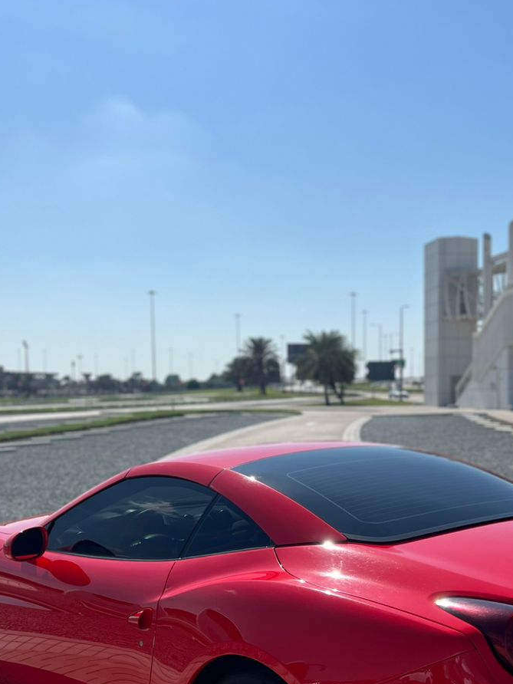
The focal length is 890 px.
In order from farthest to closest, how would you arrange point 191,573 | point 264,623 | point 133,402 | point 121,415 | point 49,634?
point 133,402
point 121,415
point 49,634
point 191,573
point 264,623

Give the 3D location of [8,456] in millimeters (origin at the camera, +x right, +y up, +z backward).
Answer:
(-5587, -2625, -20455)

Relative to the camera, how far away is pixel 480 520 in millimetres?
3160

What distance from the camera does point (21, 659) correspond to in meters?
3.85

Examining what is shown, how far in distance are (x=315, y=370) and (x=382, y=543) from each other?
248 ft

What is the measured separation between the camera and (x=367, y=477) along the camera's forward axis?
3445 millimetres

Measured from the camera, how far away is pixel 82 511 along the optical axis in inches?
156

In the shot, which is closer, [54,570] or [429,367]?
[54,570]

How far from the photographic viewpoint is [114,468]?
16972 mm

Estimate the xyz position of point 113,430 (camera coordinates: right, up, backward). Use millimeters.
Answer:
(-4921, -3090, -30974)

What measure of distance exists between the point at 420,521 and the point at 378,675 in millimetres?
835

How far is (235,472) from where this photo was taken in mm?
3364

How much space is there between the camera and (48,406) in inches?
2764

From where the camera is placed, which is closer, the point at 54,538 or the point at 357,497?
the point at 357,497

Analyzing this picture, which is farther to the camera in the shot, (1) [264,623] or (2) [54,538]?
(2) [54,538]

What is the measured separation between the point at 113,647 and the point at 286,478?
0.89 meters

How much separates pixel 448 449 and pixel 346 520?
1771 centimetres

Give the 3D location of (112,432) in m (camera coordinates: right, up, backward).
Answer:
(-4.68, -3.00, -29.28)

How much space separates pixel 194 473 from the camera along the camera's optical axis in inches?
138

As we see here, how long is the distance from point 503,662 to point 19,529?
2921 millimetres

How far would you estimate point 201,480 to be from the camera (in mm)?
3433

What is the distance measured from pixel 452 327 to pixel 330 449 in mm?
57136

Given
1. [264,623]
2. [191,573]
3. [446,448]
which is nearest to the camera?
[264,623]
